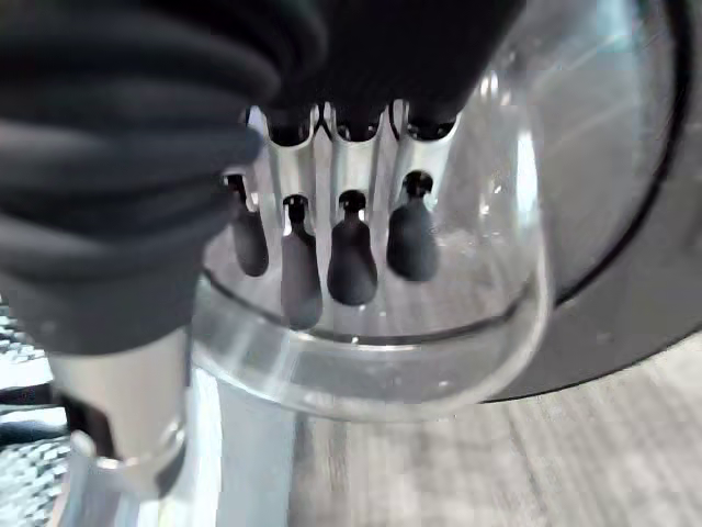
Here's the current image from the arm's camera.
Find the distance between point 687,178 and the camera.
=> 0.182 metres from the camera.
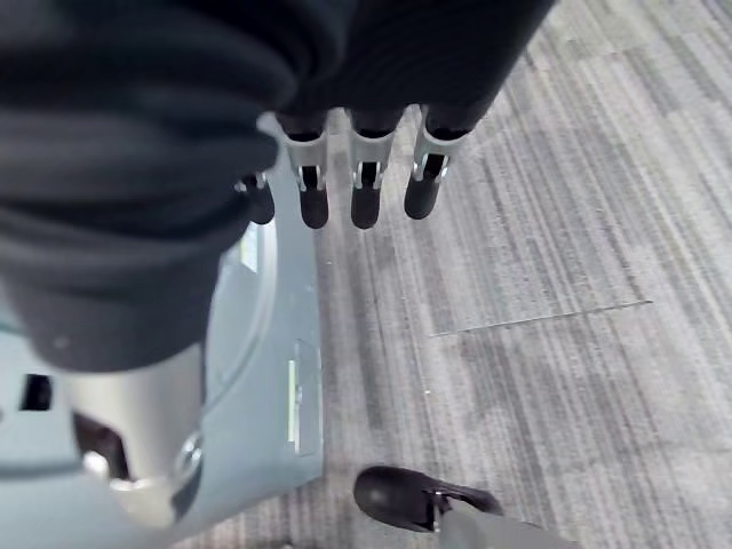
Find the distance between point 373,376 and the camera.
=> 0.559 metres from the camera.
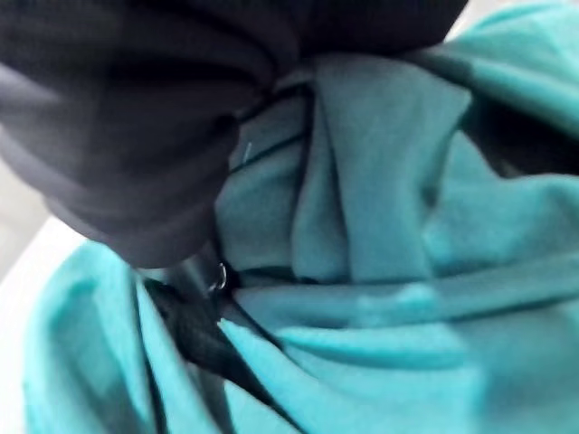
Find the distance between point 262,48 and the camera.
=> 0.069 metres from the camera.
